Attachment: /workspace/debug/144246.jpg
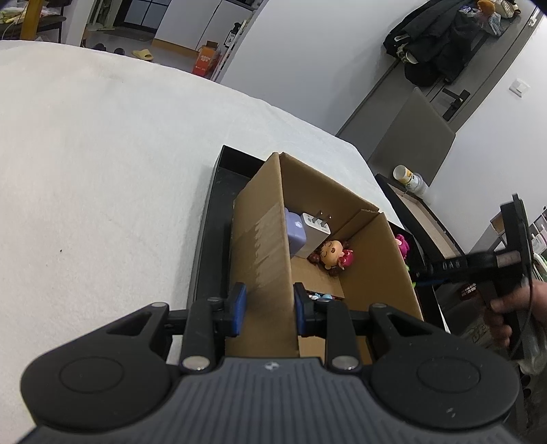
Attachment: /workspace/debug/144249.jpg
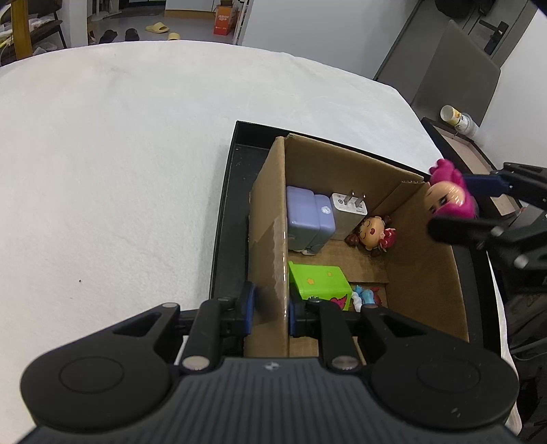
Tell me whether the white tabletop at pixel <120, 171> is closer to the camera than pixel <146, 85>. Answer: Yes
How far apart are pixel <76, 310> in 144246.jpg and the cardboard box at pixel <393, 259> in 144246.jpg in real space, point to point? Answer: 29.8 centimeters
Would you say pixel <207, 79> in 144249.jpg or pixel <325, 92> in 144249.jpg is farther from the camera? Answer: Pixel <325, 92> in 144249.jpg
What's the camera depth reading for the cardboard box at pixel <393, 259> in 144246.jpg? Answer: 25.0 centimeters
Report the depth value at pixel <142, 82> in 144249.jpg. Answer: 34.6 centimeters
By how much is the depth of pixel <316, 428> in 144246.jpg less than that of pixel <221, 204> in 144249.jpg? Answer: 18.5 centimeters
